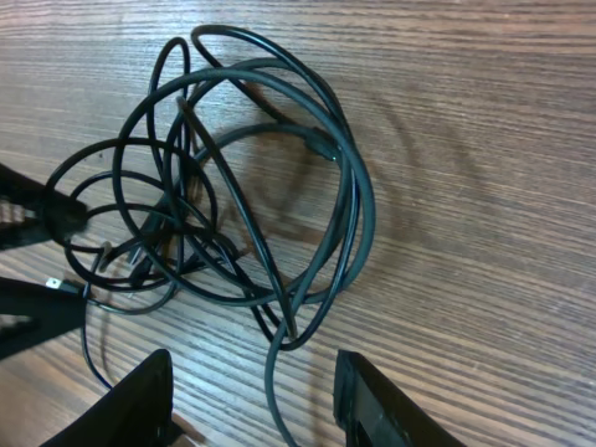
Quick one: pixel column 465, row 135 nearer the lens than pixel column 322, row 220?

Yes.

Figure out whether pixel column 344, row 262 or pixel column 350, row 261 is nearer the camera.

Pixel column 344, row 262.

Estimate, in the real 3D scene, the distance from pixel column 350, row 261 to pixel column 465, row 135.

7.2 centimetres.

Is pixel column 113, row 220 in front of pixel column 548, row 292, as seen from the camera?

No.

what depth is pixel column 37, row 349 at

29.7 centimetres.

